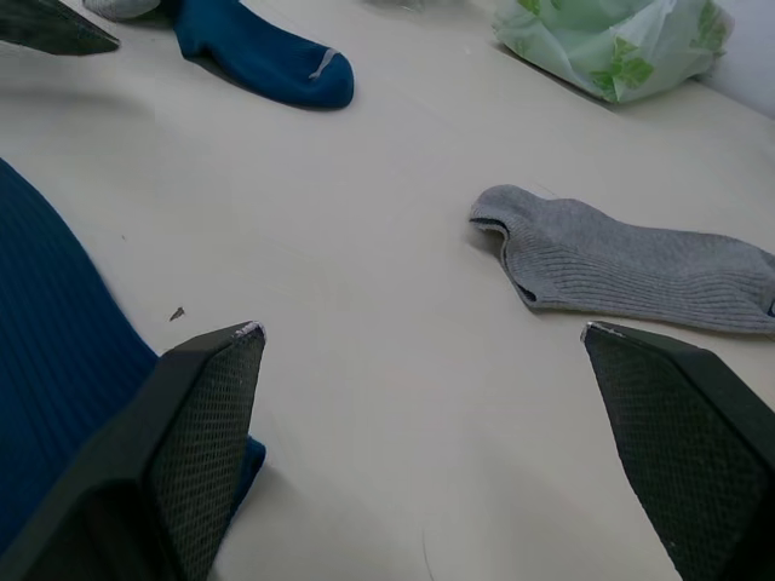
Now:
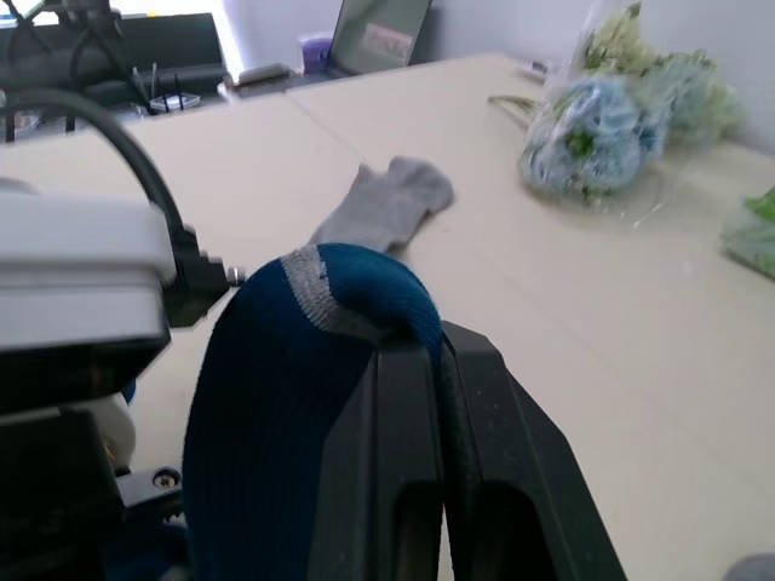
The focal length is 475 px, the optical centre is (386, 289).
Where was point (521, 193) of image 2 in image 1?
out of view
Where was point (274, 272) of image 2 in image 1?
out of view
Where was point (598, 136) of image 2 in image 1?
out of view
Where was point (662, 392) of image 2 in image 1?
[444, 111]
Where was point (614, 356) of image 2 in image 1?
[406, 88]
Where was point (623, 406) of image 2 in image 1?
[412, 115]
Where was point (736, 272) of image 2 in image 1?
[505, 58]
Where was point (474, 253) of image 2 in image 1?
[281, 16]
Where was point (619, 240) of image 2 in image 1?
[415, 27]
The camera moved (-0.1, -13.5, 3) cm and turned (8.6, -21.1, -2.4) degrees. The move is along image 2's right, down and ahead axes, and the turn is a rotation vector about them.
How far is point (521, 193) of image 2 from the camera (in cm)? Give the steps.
In image 1: out of view, so can't triangulate
Depth ~ 46.4 cm
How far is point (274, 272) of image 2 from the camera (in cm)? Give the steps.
In image 1: out of view, so can't triangulate
Depth ~ 11.0 cm
